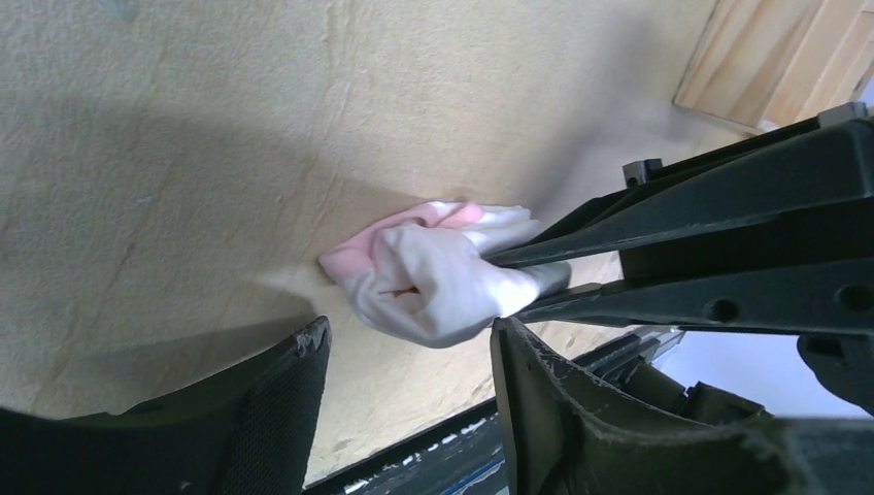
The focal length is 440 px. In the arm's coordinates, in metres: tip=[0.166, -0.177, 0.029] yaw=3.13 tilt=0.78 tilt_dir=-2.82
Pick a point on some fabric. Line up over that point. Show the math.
Fabric: pixel (429, 294)
Going straight down, the gripper lands at: (420, 326)
Offset right in the image: about 0.000 m
Offset up in the image: about 0.016 m
Image right, in the arm's axes = (cos(yaw), sin(yaw)) = (cos(3.13), sin(3.13)) = (-1.000, 0.012)
Image up, in the arm's axes = (-sin(yaw), cos(yaw)) = (-0.012, -1.000)
Move = offset right * image right + offset up * image up = 0.000 * (-1.000, 0.012) + 0.016 * (-0.012, -1.000) = (0.000, -0.016) m
Goal = tip + move = (0.166, -0.177) + (0.000, -0.016) = (0.166, -0.193) m
Length of the move = sqrt(0.000^2 + (-0.016)^2) = 0.016 m
Lined up before moving (within 0.02 m)? 0.016 < 0.02, so yes
